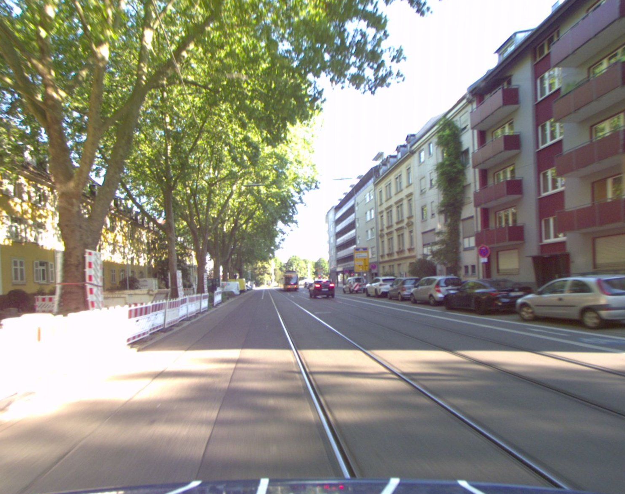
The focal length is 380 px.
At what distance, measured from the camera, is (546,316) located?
1250 centimetres

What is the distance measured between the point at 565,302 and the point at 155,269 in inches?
2217

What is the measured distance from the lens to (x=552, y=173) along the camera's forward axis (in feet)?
79.4

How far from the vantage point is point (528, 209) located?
83.7 feet

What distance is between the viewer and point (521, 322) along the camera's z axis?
13.5 metres

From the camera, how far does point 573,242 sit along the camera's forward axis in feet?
72.1

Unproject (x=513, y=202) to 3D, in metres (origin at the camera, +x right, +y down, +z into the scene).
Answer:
(12.57, -2.64, 26.87)

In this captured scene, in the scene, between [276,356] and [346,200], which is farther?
[346,200]

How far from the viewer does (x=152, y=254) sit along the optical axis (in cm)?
5611

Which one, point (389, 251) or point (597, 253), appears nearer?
point (597, 253)

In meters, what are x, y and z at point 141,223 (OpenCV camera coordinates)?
(-25.89, -3.53, 55.50)

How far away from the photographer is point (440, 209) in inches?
1424

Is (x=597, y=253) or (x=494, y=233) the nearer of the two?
(x=597, y=253)

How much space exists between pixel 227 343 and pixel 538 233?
21.2m

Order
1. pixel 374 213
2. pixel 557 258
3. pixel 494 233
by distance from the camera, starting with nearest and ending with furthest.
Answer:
1. pixel 557 258
2. pixel 494 233
3. pixel 374 213

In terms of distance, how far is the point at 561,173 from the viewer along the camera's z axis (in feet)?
70.1

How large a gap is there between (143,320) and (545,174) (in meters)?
23.7

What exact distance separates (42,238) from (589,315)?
1272 inches

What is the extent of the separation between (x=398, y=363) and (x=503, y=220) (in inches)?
917

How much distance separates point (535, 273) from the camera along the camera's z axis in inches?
963

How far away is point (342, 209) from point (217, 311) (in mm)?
57270

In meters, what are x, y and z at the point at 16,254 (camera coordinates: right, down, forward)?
(-20.31, 0.46, 24.01)

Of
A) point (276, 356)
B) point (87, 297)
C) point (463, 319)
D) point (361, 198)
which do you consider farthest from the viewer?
point (361, 198)
